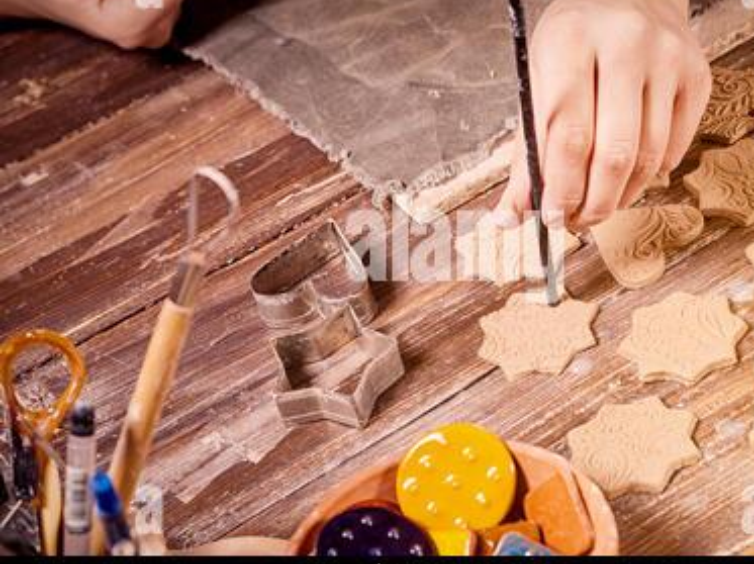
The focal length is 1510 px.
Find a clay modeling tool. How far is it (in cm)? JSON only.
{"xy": [164, 346], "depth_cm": 64.8}
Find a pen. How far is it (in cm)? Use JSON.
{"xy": [79, 480], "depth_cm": 62.0}
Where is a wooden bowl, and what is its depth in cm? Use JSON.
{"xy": [526, 478], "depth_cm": 72.0}
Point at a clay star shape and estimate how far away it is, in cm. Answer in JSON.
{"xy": [633, 445], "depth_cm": 76.8}
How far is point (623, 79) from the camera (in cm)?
79.3
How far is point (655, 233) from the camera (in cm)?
86.6
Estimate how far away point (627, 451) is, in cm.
76.7
